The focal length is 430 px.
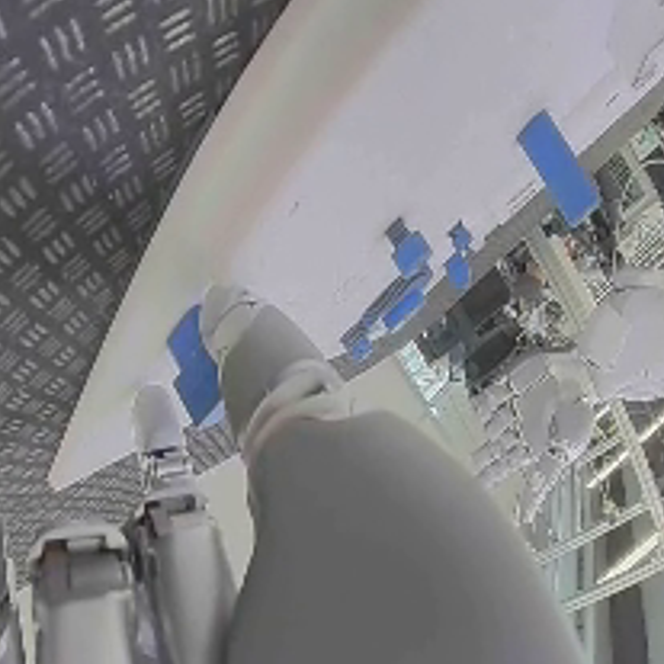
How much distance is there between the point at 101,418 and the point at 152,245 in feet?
0.210

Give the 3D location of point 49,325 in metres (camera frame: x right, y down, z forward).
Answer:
(-0.065, -0.004, 0.089)

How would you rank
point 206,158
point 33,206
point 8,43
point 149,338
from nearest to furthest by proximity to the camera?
point 8,43, point 33,206, point 206,158, point 149,338

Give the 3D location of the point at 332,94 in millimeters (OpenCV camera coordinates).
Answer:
(1, -35, 77)

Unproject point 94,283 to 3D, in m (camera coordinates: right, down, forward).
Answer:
(-0.054, -0.011, 0.092)

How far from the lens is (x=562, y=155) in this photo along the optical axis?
0.152 meters

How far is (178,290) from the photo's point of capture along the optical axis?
4.20 inches

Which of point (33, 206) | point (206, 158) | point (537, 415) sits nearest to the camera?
point (33, 206)

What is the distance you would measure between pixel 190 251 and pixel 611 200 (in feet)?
3.052

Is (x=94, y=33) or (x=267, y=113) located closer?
(x=94, y=33)

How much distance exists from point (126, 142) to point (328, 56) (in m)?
0.037

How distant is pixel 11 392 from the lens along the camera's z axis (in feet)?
0.302

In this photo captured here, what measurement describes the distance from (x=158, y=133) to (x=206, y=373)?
0.182 ft

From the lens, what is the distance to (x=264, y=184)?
86 millimetres

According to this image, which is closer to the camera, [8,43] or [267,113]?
[8,43]

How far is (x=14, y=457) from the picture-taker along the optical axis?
0.367 feet

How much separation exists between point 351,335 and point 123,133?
246mm

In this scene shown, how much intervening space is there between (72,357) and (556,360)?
454 millimetres

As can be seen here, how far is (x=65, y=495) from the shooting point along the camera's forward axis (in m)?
0.167

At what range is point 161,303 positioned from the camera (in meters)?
0.106

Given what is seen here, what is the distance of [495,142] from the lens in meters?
0.152

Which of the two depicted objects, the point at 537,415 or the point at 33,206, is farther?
the point at 537,415

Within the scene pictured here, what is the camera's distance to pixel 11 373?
8.8 centimetres
